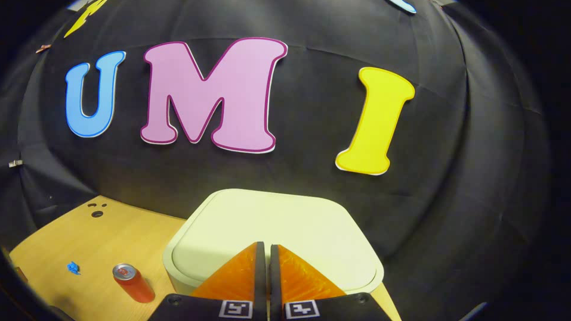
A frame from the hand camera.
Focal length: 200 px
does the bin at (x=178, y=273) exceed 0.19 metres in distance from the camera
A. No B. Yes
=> A
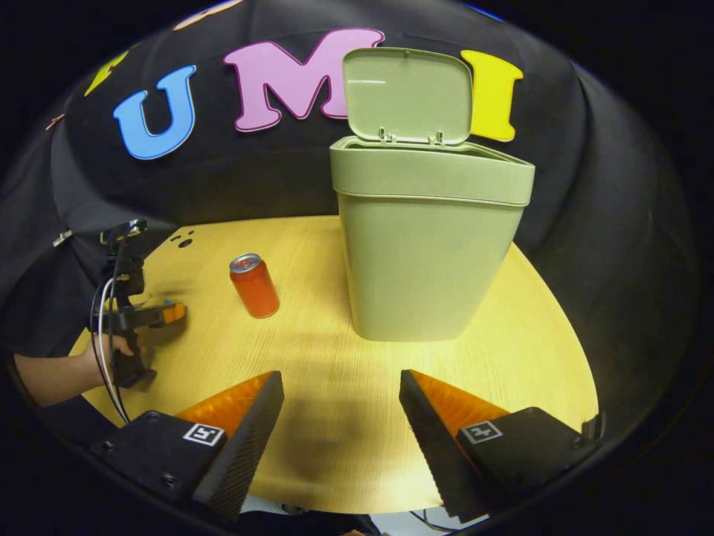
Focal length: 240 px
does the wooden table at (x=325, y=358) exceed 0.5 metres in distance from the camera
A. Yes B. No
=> B
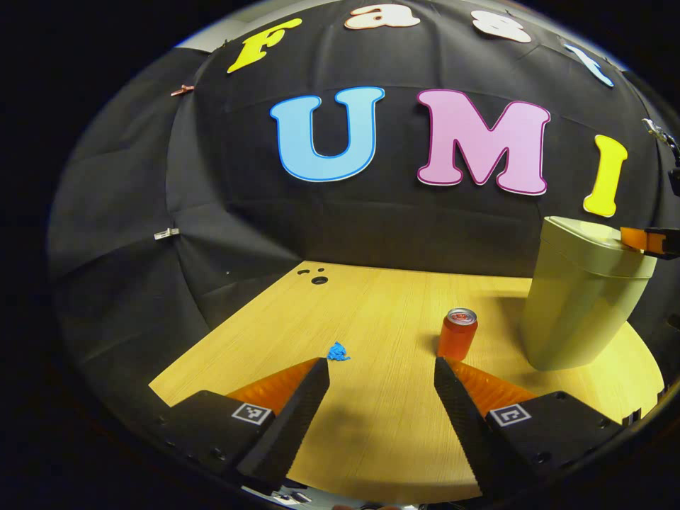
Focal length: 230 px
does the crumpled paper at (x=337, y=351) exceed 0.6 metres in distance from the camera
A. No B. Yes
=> A
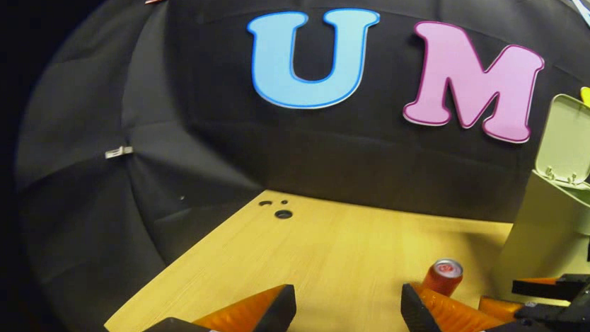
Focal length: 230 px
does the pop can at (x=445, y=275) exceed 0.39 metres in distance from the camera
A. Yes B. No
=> B
